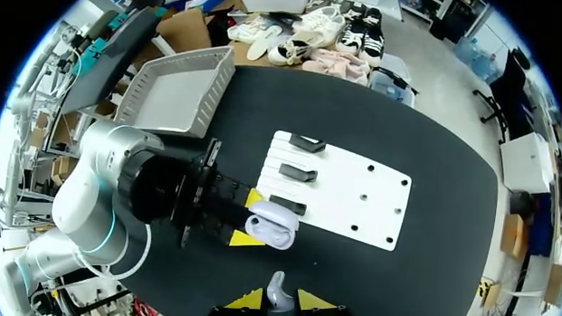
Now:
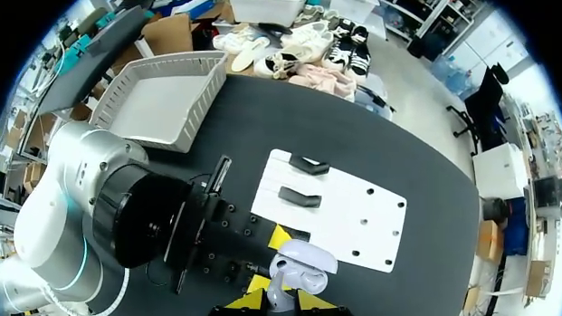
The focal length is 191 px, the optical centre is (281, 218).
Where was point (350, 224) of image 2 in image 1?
[349, 199]
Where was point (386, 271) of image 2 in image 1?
[388, 249]
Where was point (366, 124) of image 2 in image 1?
[372, 105]
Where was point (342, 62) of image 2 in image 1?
[355, 44]
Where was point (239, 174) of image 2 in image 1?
[245, 154]
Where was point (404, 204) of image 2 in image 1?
[408, 182]
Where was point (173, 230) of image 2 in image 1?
[177, 195]
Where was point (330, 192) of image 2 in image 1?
[330, 169]
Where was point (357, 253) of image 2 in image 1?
[356, 228]
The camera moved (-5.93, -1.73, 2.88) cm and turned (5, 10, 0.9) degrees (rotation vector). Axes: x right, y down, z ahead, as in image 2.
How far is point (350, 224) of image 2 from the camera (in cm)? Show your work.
Match in image 1: (349, 199)
Lens distortion: small
With the camera's turn undone = (349, 199) rotated by (-5, -10, -0.9) degrees = (313, 215)
Parallax in x = 313 - 350 = -37 px
Pixels from centre = 313 - 281 = 32 px
Depth = (focal length · move right - pixels from centre · move ahead) / parallax = (191 · (-5.93) - 32 · 2.88) / (-37) = (-1132.63 - 92.16) / (-37) = -1224.79 / (-37) = 33.1 cm
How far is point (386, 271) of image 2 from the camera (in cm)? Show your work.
Match in image 1: (388, 249)
Lens distortion: too large to triangulate
Depth by eye ≈ 33.1 cm
